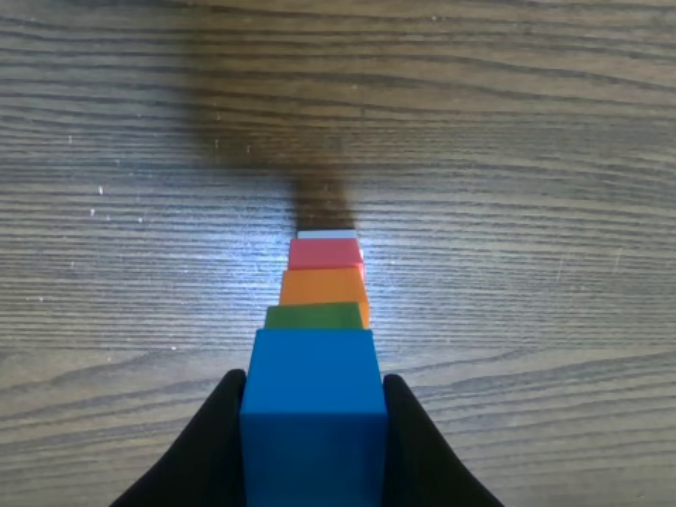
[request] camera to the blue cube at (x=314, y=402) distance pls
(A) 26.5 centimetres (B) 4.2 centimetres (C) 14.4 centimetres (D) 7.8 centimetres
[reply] D
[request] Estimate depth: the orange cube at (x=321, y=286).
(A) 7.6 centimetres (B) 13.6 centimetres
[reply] B
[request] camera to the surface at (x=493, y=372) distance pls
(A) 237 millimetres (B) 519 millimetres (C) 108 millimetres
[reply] A
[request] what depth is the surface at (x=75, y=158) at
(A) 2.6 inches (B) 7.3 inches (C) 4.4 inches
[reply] B
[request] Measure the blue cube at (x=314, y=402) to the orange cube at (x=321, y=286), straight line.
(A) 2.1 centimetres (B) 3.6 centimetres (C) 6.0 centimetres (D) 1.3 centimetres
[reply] C
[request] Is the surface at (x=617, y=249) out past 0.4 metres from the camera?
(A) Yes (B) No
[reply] B
